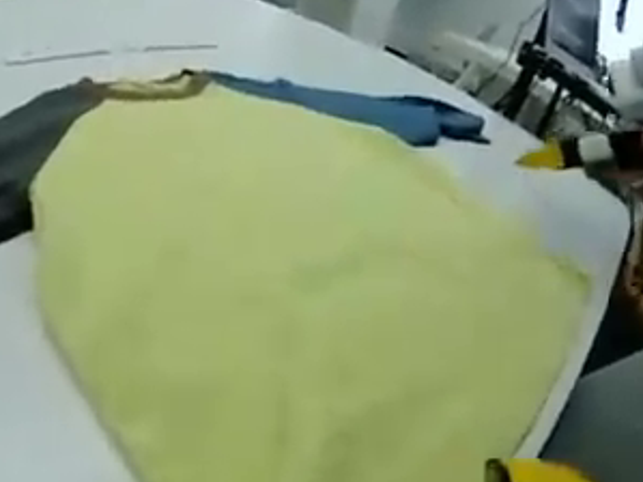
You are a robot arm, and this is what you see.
Euclidean distance point (549, 117) to the blue sleeve at pixel (368, 106):
167.9 centimetres
deeper object, point (530, 252) vs the blue sleeve at pixel (368, 106):
the blue sleeve at pixel (368, 106)
depth reading for point (456, 427):
19.2 centimetres
spatial distance point (358, 63) to point (456, 427):
65.5 centimetres
